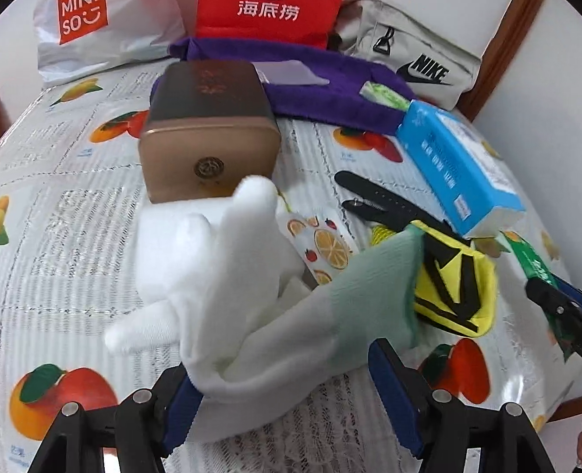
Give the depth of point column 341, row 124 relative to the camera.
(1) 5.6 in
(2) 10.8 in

2

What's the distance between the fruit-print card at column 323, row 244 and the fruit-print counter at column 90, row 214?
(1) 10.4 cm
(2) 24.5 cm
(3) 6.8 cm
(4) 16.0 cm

4

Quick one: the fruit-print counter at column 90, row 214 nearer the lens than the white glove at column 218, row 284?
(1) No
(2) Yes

1

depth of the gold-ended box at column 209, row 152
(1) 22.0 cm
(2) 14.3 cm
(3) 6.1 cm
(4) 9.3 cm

2

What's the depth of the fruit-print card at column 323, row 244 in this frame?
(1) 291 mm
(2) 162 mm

2

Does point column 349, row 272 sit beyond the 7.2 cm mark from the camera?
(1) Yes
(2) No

1

